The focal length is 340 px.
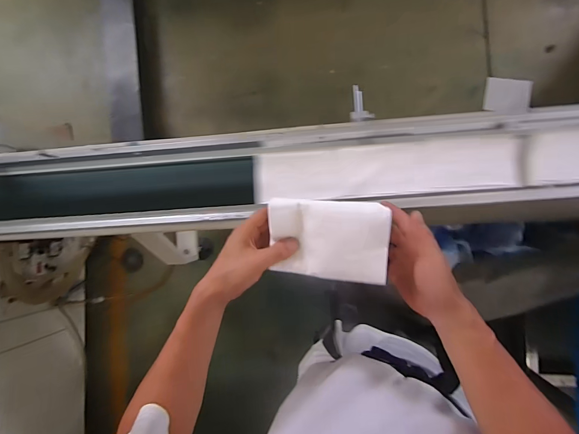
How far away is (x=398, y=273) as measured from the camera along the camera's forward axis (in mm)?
442

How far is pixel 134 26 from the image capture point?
1660 millimetres

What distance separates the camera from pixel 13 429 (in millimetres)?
1265

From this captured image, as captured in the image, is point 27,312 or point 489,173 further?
point 27,312

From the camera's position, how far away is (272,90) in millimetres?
1599

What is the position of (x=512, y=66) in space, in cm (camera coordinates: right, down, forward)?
(113.8, -76.6, 170.8)

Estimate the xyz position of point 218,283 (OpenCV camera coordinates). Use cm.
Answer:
(-8.4, 7.8, 39.9)

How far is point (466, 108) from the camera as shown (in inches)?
60.84

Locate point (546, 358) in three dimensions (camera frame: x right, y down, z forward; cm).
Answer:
(108.4, 59.6, 141.3)

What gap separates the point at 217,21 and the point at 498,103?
137.9 cm

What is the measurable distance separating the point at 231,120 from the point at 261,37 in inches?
16.28

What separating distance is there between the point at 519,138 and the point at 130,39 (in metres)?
1.751

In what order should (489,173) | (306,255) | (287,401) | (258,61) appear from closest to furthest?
(306,255)
(287,401)
(489,173)
(258,61)

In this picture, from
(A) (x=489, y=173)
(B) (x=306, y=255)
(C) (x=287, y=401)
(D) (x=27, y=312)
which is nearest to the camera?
(B) (x=306, y=255)

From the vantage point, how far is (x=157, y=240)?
1.160m

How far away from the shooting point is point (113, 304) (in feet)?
5.612

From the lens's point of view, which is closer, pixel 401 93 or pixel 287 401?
pixel 287 401

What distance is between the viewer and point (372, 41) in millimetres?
1476

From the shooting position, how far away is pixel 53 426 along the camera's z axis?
4.754ft

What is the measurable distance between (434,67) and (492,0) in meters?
0.645

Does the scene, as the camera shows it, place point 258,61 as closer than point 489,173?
No

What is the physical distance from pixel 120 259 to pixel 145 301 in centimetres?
27.9

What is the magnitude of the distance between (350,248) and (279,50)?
1419mm
